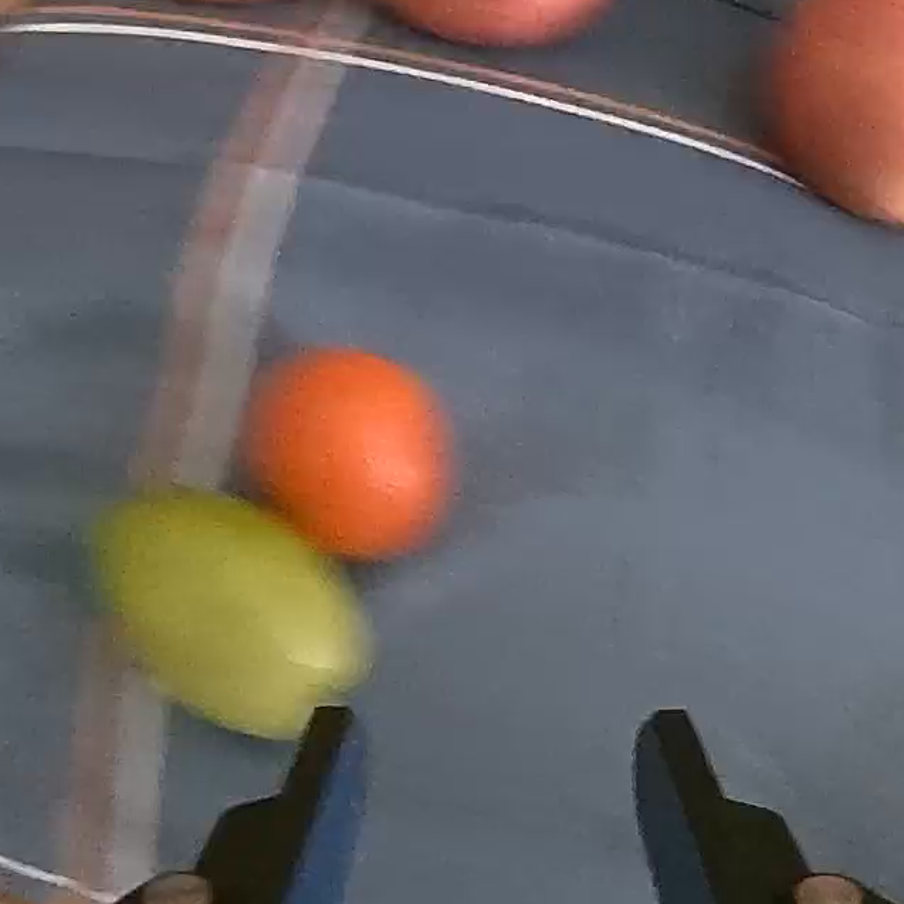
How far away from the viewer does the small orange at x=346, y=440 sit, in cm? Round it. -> It's 15 centimeters away.
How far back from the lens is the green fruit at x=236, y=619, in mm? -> The camera is 140 millimeters from the green fruit at x=236, y=619.
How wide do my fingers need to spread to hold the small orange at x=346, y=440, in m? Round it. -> Something like 0.04 meters.
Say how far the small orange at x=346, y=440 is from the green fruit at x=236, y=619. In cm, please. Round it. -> I'd say 4 centimeters.
